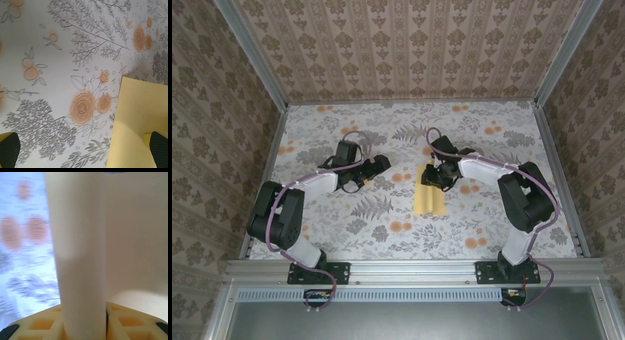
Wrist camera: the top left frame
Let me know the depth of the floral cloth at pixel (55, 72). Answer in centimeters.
14.4 cm
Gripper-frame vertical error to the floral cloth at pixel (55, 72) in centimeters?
2.2 cm up
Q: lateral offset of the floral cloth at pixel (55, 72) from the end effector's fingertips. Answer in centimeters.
2.9 cm left
